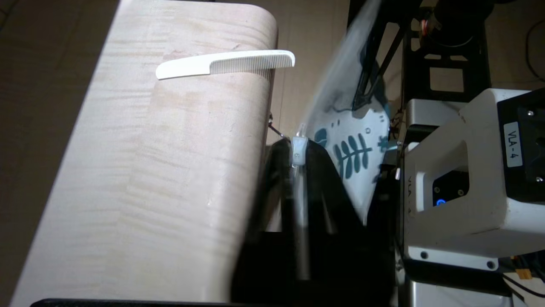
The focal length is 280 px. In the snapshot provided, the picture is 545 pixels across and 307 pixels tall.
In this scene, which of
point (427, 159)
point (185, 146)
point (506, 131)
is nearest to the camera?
point (506, 131)

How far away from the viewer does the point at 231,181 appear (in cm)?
29.5

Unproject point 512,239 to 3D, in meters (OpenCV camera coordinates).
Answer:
(0.236, 0.080, 0.272)

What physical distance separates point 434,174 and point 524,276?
183mm

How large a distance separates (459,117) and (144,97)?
1.213ft

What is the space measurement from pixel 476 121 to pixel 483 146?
33mm

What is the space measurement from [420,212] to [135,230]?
380mm

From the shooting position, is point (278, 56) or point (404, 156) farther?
point (404, 156)

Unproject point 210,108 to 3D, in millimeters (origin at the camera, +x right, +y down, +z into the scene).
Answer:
(-72, -58, 318)

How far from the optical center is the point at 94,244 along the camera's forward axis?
275mm

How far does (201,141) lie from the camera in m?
0.306

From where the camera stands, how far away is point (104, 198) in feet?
0.950

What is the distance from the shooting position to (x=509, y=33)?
4.082 feet

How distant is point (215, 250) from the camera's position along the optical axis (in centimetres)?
27.3

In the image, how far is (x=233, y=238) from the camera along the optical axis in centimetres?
28.1

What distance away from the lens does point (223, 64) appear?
332 mm

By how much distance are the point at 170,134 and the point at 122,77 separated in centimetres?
10.2

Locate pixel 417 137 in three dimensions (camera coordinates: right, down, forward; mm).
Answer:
(261, -39, 502)

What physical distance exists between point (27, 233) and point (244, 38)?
0.320 m

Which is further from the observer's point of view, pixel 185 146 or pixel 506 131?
pixel 185 146

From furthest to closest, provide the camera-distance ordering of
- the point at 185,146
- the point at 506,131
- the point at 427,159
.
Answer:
1. the point at 427,159
2. the point at 185,146
3. the point at 506,131

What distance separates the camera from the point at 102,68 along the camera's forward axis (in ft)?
1.113

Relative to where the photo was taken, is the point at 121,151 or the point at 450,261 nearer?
the point at 121,151
